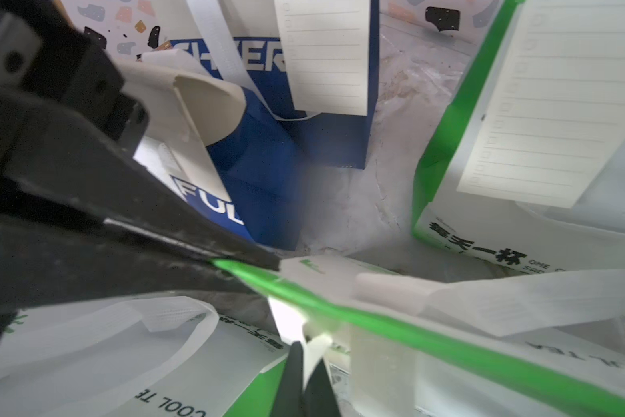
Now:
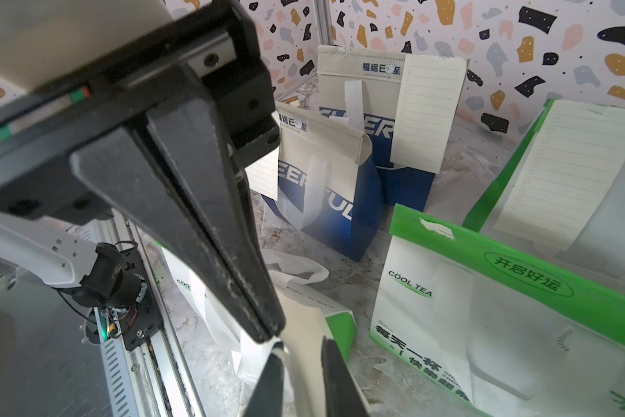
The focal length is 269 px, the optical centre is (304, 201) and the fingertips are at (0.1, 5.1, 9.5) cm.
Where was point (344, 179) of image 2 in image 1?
[198, 165]
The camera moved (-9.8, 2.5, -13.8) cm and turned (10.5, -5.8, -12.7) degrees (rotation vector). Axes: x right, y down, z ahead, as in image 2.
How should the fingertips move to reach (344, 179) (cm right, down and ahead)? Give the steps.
Match in image 1: (198, 165)
Lens distortion: small
Without the rotation = (198, 165) rotated by (-10.5, 5.8, 12.7) degrees = (234, 196)
Shift in x = 234 − 344 = -110 px
Pixels from centre = 234 − 304 = -70 px
Depth = (focal length × move right − pixels from centre × move ahead) ÷ shift = (269 × (-9.8) − (-70) × (-13.8)) ÷ (-110) = (-2636.2 − 966) ÷ (-110) = -3602.2 ÷ (-110) = 32.7 cm
Right of the camera ≈ 4.9 cm
Down from the camera ≈ -2.5 cm
Offset = (right, down, depth) − fingertips = (4.9, -2.5, 32.7) − (0.1, 5.1, 9.5) = (4.8, -7.6, 23.2) cm
If I closed now, would that point be between the fingertips? no
